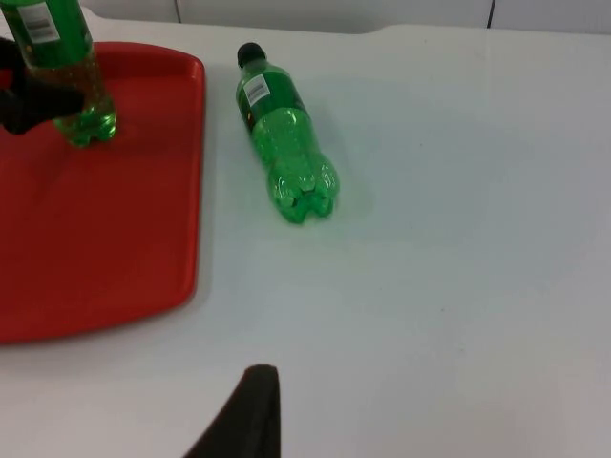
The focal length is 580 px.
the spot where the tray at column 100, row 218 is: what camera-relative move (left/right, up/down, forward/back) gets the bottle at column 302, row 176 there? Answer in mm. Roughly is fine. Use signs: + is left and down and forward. (182, 34, 41)
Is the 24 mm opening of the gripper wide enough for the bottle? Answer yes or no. No.
